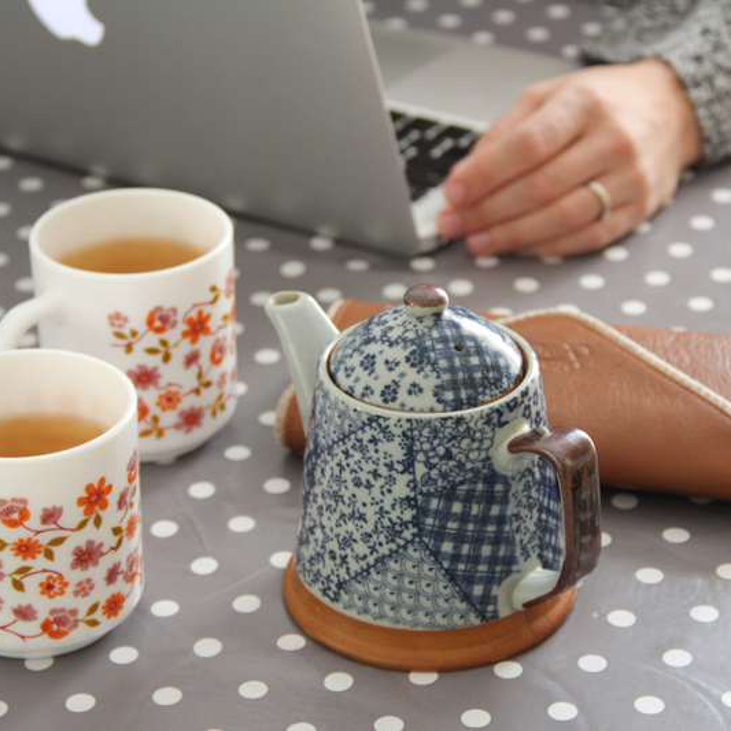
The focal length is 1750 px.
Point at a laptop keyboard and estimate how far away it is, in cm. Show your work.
Pixel: (429, 150)
Edges: (421, 196), (431, 120)
Apparent size = sqrt((431 - 421)^2 + (196 - 120)^2) = 77 px
True size: about 4.3 cm
Depth = focal length * true size / apparent size = 1750 * 4.3 / 77 = 97.7 cm
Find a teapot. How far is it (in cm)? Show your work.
Pixel: (431, 486)
Edges: (379, 313), (483, 661)
Apparent size = sqrt((483 - 379)^2 + (661 - 313)^2) = 363 px
True size: about 12.6 cm
Depth = focal length * true size / apparent size = 1750 * 12.6 / 363 = 60.7 cm
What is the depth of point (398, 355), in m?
0.598
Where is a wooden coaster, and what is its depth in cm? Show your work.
Pixel: (423, 641)
Edges: (294, 619), (546, 638)
Apparent size = sqrt((546 - 294)^2 + (638 - 619)^2) = 253 px
True size: about 9.1 cm
Depth = focal length * true size / apparent size = 1750 * 9.1 / 253 = 62.9 cm
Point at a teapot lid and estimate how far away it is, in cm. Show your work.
Pixel: (427, 357)
Edges: (331, 357), (523, 358)
Apparent size = sqrt((523 - 331)^2 + (358 - 357)^2) = 192 px
True size: about 6.6 cm
Depth = focal length * true size / apparent size = 1750 * 6.6 / 192 = 60.2 cm
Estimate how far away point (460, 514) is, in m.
0.602
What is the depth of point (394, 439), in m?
0.594
